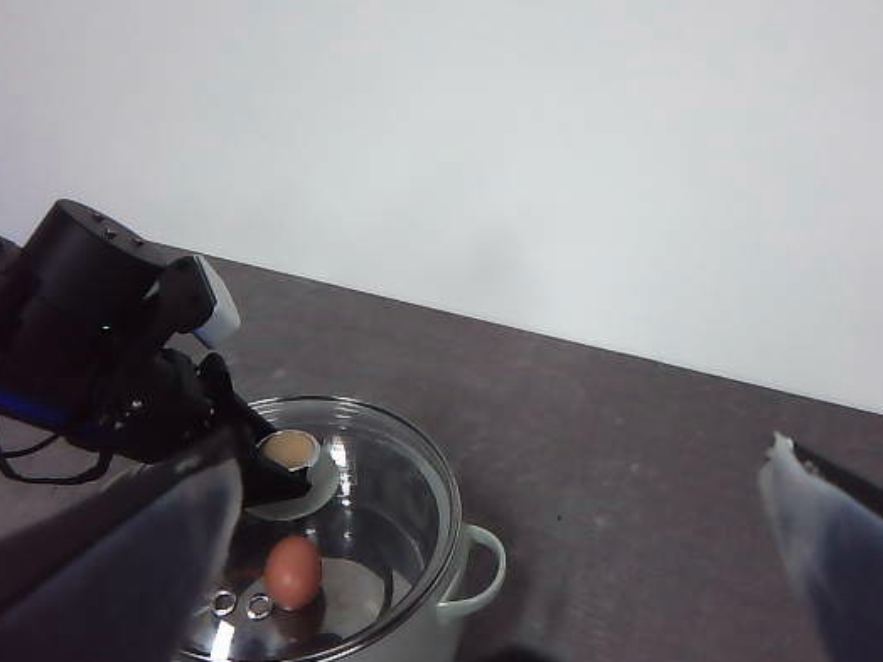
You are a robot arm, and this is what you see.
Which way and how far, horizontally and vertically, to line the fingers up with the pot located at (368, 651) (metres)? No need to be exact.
Left: 0.08 m / down: 0.29 m.
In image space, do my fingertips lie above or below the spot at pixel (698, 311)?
Below.
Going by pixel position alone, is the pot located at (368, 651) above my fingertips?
No.
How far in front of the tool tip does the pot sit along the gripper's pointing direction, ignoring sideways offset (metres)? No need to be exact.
0.24 m.
